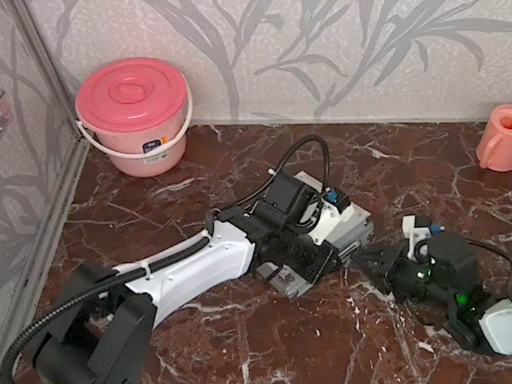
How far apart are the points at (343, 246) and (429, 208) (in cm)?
26.8
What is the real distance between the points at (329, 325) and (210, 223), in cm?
39.8
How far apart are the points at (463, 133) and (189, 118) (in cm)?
64.0
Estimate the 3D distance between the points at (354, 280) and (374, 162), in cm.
30.6
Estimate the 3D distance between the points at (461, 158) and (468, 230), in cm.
20.2
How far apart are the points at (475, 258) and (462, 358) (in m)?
0.272
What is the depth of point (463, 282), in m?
0.708
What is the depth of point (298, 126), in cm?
124.9
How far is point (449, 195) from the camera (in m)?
1.102
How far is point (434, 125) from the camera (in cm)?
124.5
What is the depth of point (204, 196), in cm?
110.1
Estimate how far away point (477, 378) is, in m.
0.859
